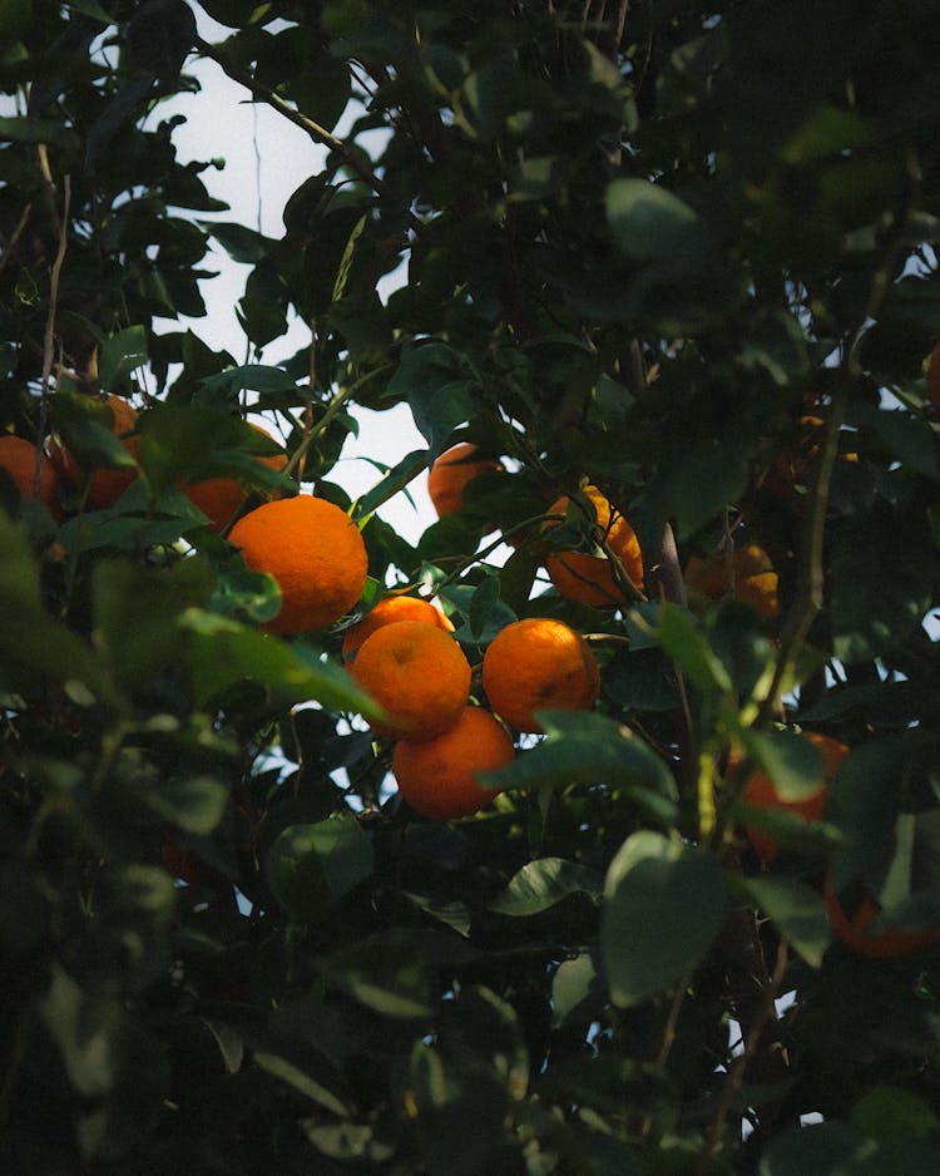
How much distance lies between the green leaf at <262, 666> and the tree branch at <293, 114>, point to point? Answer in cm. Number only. 48.9
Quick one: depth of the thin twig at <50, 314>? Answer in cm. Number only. 97.3
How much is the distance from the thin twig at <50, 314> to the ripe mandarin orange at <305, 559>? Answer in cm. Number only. 20.0
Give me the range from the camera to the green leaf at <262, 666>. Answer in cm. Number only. 76.3
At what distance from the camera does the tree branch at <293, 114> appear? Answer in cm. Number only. 111.2
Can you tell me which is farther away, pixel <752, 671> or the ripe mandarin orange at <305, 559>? ripe mandarin orange at <305, 559>
